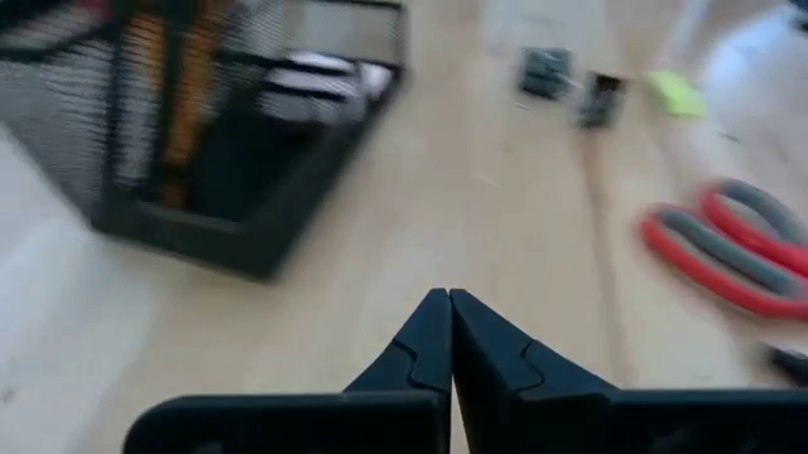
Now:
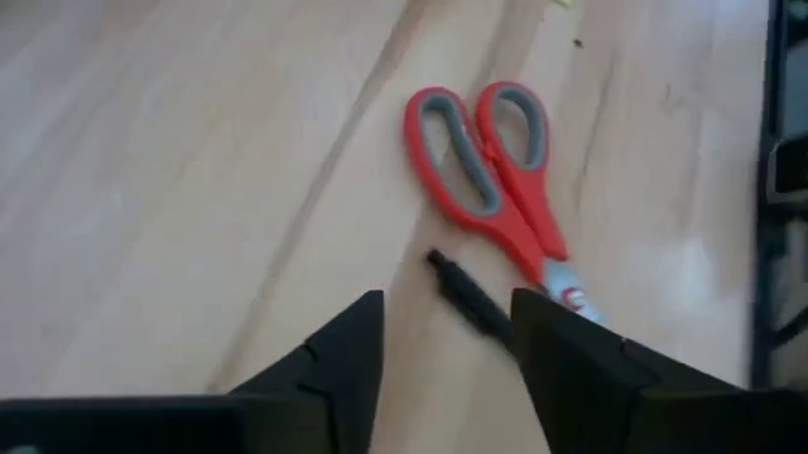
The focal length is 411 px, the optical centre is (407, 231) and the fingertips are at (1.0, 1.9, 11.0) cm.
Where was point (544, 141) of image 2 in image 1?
[792, 218]
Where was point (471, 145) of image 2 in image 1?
[728, 243]
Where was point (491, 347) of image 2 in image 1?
out of view
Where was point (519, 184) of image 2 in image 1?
[800, 260]
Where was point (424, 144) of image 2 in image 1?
[687, 253]
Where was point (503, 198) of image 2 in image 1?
[795, 277]
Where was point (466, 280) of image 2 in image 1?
out of view
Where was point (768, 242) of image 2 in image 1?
out of view
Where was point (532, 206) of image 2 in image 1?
out of view
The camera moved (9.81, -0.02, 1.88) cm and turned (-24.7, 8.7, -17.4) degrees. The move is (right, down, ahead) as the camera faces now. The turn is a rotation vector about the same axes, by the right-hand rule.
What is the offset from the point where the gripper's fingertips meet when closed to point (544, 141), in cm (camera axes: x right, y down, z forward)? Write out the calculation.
In image 1: (792, 218)
Lens distortion: small
With the camera's turn undone = (792, 218) rotated by (24.7, -8.7, 17.4) degrees = (716, 148)
Disparity in x = 716 − 544 = 172 px
Pixels from centre = 716 − 407 = 309 px
Depth = (focal length × move right − pixels from centre × move ahead) ÷ disparity = (411 × 9.81 − 309 × 1.88) ÷ 172 = (4031.91 − 580.92) ÷ 172 = 3450.99 ÷ 172 = 20.1 cm
Right of the camera = (x − centre x) × depth ÷ focal length = (544 − 407) × 20.1 ÷ 411 = 6.7 cm
Down from the camera = (y − centre y) × depth ÷ focal length = (141 − 231) × 20.1 ÷ 411 = -4.4 cm
Offset = (right, down, depth) − fingertips = (6.7, -4.4, 20.1) − (1.0, 1.9, 11.0) = (5.7, -6.3, 9.1) cm
Would the fingertips close on that exact spot? no
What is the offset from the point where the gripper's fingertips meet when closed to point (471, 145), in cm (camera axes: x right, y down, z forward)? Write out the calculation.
In image 1: (728, 243)
Lens distortion: small
With the camera's turn undone = (728, 243) rotated by (24.7, -8.7, 17.4) degrees = (655, 152)
Disparity in x = 655 − 471 = 184 px
Pixels from centre = 655 − 407 = 248 px
Depth = (focal length × move right − pixels from centre × move ahead) ÷ disparity = (411 × 9.81 − 248 × 1.88) ÷ 184 = (4031.91 − 466.24) ÷ 184 = 3565.67 ÷ 184 = 19.4 cm
Right of the camera = (x − centre x) × depth ÷ focal length = (471 − 407) × 19.4 ÷ 411 = 3.0 cm
Down from the camera = (y − centre y) × depth ÷ focal length = (145 − 231) × 19.4 ÷ 411 = -4.1 cm
Offset = (right, down, depth) − fingertips = (3.0, -4.1, 19.4) − (1.0, 1.9, 11.0) = (2.0, -6.0, 8.4) cm
Would the fingertips close on that exact spot? no
